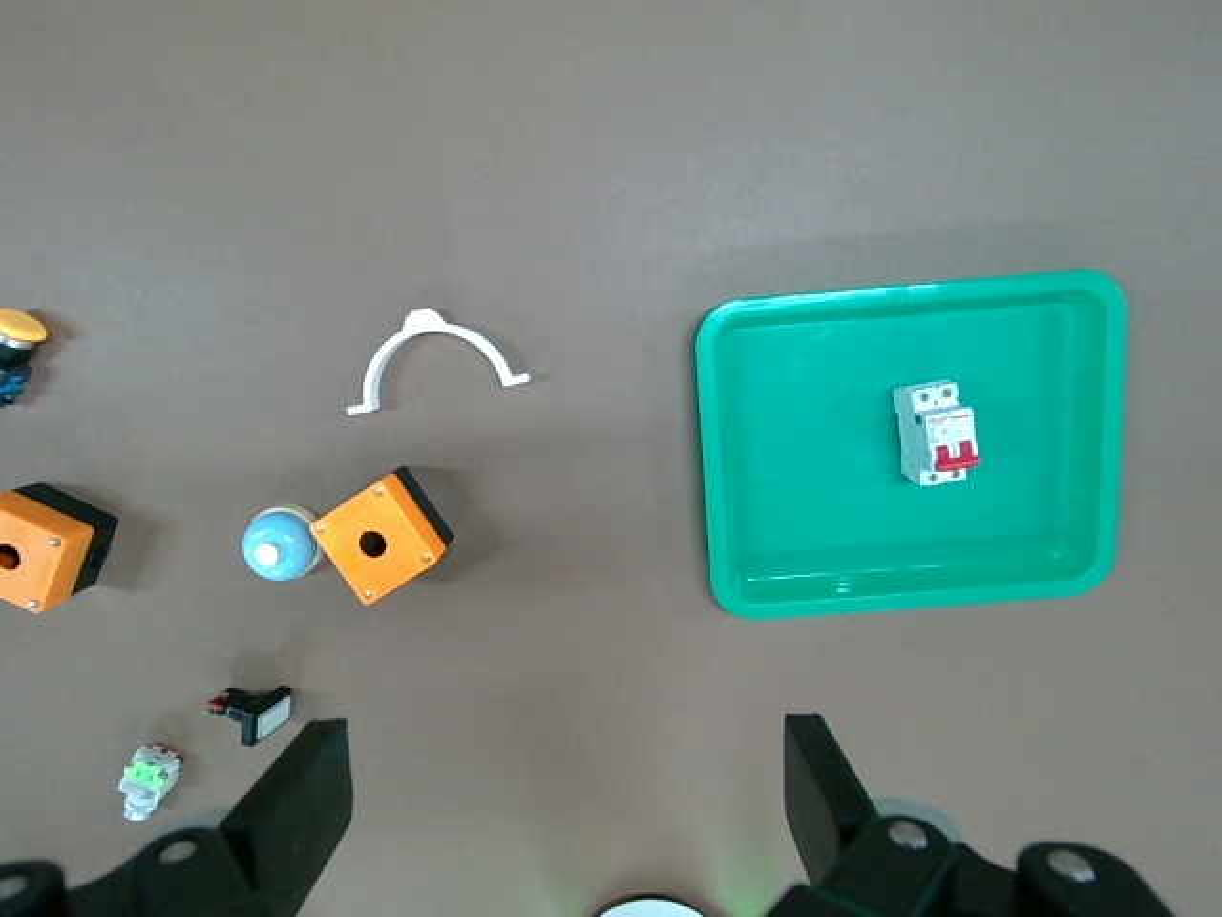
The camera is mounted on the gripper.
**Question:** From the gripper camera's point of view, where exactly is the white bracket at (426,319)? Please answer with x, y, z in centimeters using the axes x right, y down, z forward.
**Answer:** (-15.3, -11.4, 59.7)

